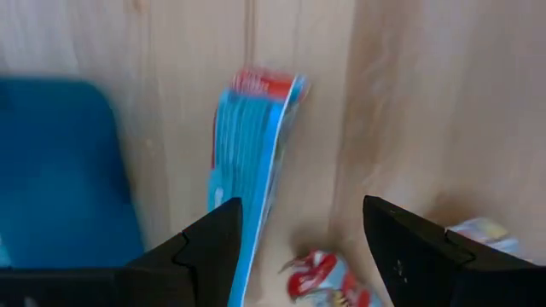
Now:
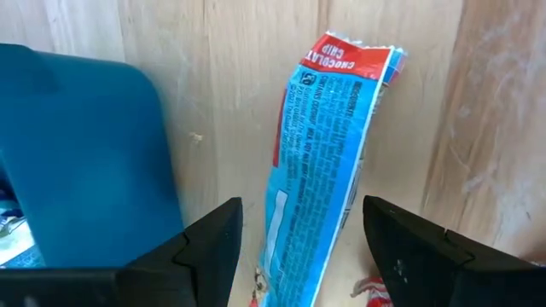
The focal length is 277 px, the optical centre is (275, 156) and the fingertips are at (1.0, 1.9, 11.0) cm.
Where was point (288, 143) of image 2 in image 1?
[221, 149]
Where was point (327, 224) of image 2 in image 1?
[254, 212]
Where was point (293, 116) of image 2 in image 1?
[224, 128]
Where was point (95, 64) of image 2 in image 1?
[52, 86]
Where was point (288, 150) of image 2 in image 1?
[221, 155]
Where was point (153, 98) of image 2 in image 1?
[106, 111]
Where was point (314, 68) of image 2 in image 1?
[238, 92]
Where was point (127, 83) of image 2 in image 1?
[82, 99]
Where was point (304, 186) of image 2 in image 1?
[236, 182]
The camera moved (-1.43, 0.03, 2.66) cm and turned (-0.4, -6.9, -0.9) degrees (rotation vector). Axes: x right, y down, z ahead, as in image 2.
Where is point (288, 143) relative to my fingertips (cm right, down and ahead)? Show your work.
Same point in image 1: (221, 149)
Lens distortion: small
Without the rotation = (221, 149) rotated by (0.4, 6.9, 0.9) degrees = (255, 147)
Shift in x = 255 - 288 = -33 px
Pixels from centre = 255 - 275 = -20 px
Depth = (focal length · move right - pixels from centre · move ahead) / shift = (277 · (-1.43) - (-20) · 2.66) / (-33) = (-396.11 - (-53.2)) / (-33) = -342.91 / (-33) = 10.4 cm
Right of the camera = (x - centre x) · depth / focal length = (288 - 275) · 10.4 / 277 = 0.5 cm
Down from the camera = (y - centre y) · depth / focal length = (143 - 156) · 10.4 / 277 = -0.5 cm
Offset = (right, down, depth) - fingertips = (0.5, -0.5, 10.4) - (1.0, 1.9, 11.0) = (-0.5, -2.4, -0.6) cm
Between the fingers? no
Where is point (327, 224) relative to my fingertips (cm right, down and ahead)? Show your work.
Same point in image 1: (254, 212)
Lens distortion: small
Without the rotation = (254, 212) rotated by (0.4, 6.9, 0.9) degrees = (287, 210)
Shift in x = 287 - 327 = -40 px
Pixels from centre = 287 - 275 = 12 px
Depth = (focal length · move right - pixels from centre · move ahead) / shift = (277 · (-1.43) - 12 · 2.66) / (-40) = (-396.11 - 31.92) / (-40) = -428.03 / (-40) = 10.7 cm
Right of the camera = (x - centre x) · depth / focal length = (327 - 275) · 10.7 / 277 = 2.0 cm
Down from the camera = (y - centre y) · depth / focal length = (224 - 156) · 10.7 / 277 = 2.6 cm
Offset = (right, down, depth) - fingertips = (2.0, 2.6, 10.7) - (1.0, 1.9, 11.0) = (1.0, 0.7, -0.3) cm
Between the fingers? yes
